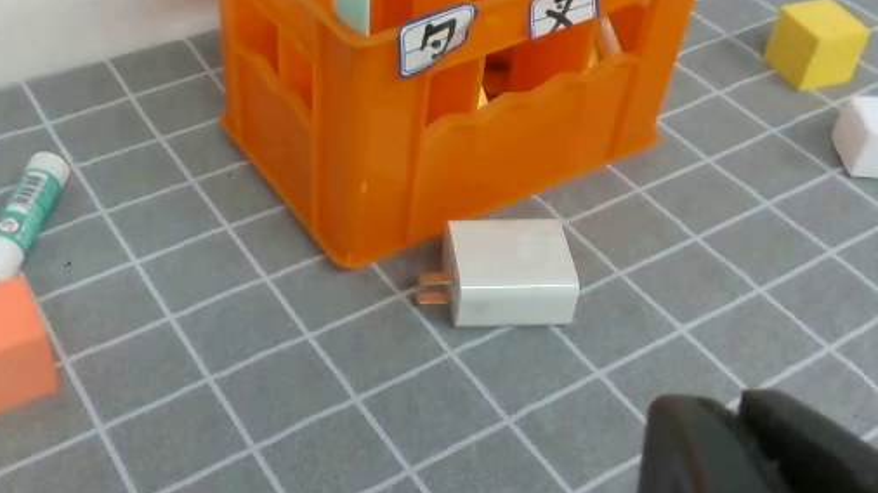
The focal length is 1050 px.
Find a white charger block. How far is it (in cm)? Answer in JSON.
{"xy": [856, 127], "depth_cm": 55.3}
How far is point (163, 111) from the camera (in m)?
0.59
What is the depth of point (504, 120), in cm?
49.3
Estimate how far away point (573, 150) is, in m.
0.54
